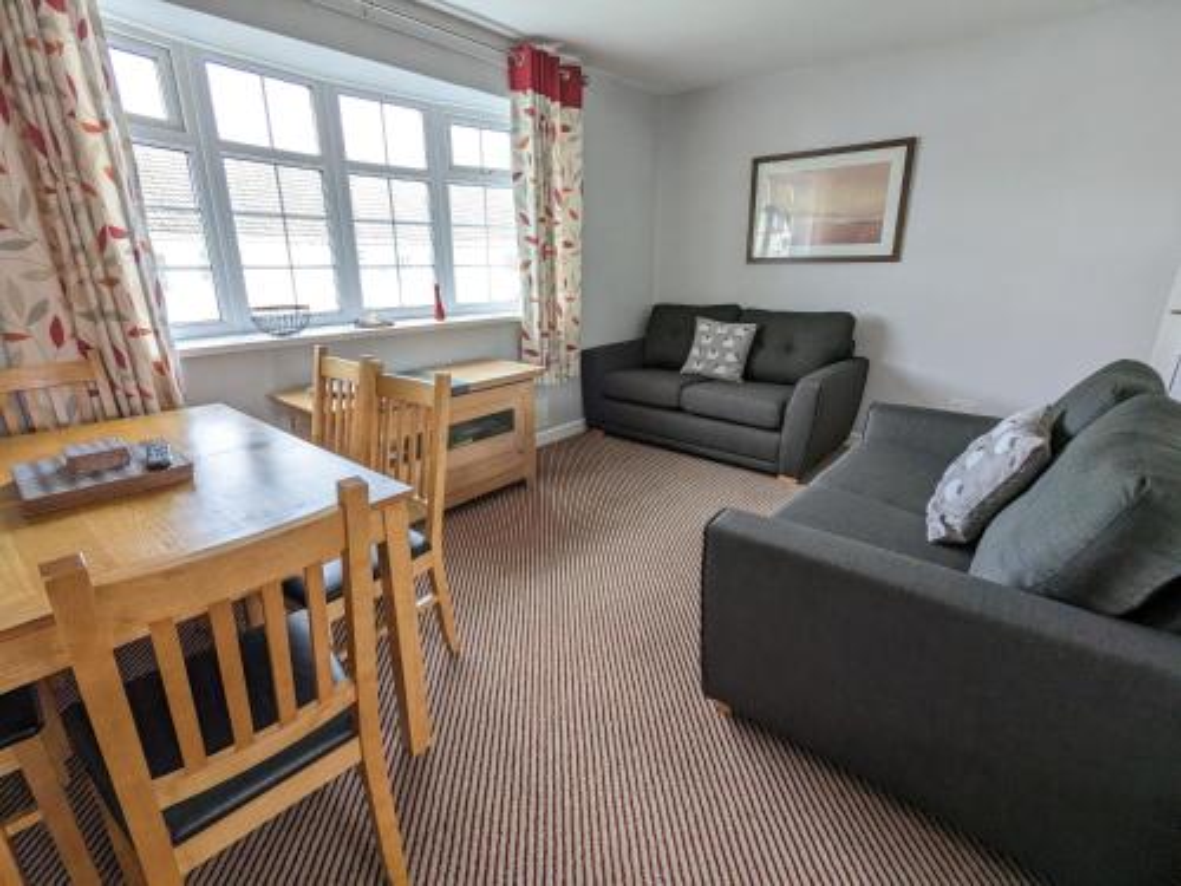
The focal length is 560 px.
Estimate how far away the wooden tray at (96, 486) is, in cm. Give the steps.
Edge pixels: (15, 495), (187, 456)
Physical size: about 38.2 cm
Apparent size = sqrt((187 - 15)^2 + (495 - 456)^2) = 176 px
Depth = focal length * physical size / apparent size = 560 * 38.2 / 176 = 121.5 cm
